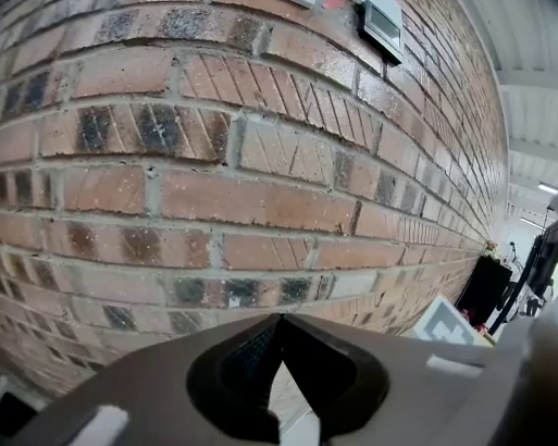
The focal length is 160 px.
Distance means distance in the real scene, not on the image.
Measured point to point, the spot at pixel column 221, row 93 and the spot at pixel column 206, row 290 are 219 mm apart.
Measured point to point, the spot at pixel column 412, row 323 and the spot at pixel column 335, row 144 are 885 mm apart.
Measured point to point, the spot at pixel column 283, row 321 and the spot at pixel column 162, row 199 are 154 mm apart.
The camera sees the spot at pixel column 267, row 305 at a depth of 223 mm.
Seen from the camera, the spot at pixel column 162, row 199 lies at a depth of 142 mm.
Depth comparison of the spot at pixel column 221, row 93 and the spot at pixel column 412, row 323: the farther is the spot at pixel column 412, row 323.
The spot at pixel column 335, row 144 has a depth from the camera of 184 mm.
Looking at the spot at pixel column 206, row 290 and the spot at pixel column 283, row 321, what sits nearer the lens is the spot at pixel column 283, row 321.
